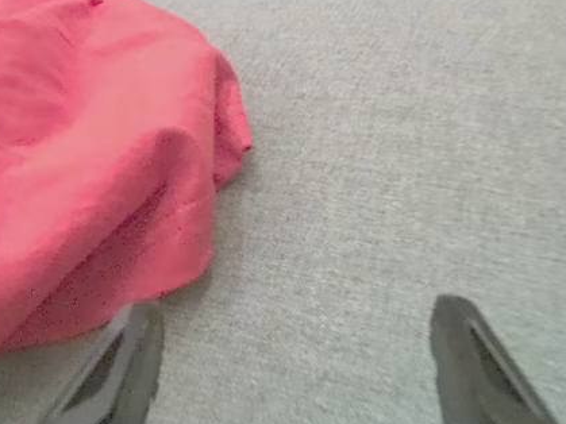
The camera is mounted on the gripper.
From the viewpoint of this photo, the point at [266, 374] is 15.7cm away.
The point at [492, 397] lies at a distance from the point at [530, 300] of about 9.0cm.
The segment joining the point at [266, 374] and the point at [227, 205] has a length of 6.1cm.
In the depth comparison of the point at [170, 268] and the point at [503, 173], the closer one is the point at [170, 268].
